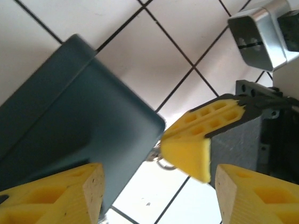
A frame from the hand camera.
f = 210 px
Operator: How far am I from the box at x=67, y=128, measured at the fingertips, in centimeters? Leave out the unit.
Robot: 5.0
